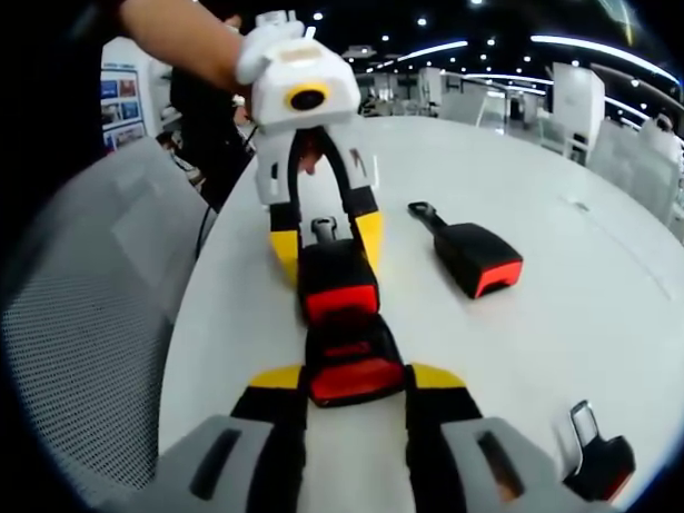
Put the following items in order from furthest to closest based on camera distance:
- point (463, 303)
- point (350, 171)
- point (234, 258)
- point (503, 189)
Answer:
point (503, 189) → point (234, 258) → point (350, 171) → point (463, 303)

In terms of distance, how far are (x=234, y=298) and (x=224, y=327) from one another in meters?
0.032

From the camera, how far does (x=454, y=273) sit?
0.561 ft

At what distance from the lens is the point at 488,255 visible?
0.147 metres

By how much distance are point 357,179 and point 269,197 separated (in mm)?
70

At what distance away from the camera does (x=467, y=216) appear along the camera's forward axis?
0.250 meters

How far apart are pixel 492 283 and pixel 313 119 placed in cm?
17.3

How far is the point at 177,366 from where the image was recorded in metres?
0.137

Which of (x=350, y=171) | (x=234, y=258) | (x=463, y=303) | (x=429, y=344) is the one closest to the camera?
(x=429, y=344)

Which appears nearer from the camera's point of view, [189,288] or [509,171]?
[189,288]

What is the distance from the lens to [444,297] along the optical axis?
16.2 cm

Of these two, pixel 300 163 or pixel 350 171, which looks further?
pixel 300 163

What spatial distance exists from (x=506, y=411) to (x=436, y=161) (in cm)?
46.3

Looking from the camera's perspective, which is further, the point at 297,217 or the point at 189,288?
the point at 189,288

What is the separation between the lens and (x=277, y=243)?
176 mm

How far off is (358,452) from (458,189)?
347mm

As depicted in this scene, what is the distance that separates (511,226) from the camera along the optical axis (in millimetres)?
226

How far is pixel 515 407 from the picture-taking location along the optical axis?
0.086m

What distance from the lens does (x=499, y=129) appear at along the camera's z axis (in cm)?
407.3

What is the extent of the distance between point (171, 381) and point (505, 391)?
231 millimetres

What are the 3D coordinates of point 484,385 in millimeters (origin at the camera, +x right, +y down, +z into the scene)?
(83, 76, 104)

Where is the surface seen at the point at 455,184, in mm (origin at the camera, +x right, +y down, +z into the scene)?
(180, -117, 333)

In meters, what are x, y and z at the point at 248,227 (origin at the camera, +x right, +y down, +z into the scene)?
(-0.125, -0.039, 0.295)
